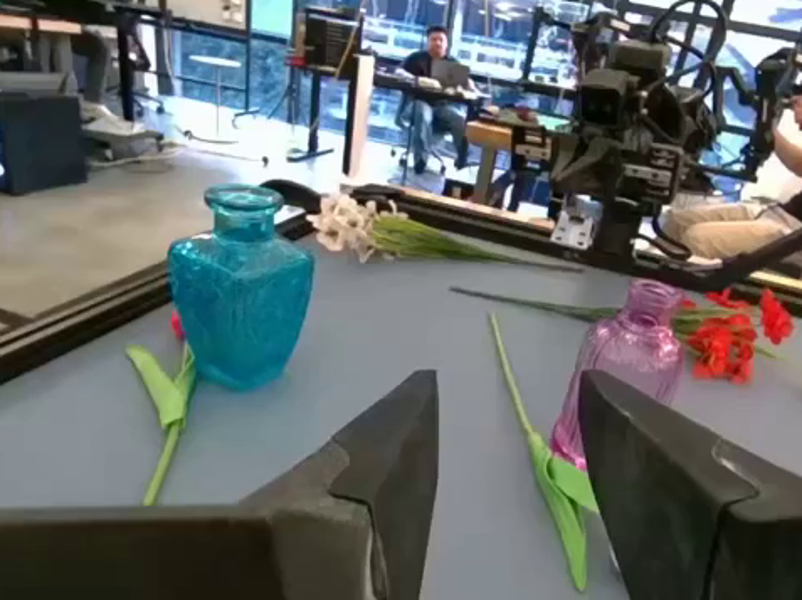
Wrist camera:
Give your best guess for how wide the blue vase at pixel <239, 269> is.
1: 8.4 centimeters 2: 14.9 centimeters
1

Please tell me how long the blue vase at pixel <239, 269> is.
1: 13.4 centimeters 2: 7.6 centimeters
1

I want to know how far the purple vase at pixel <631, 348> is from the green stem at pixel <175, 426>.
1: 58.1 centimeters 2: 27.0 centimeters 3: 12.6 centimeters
2

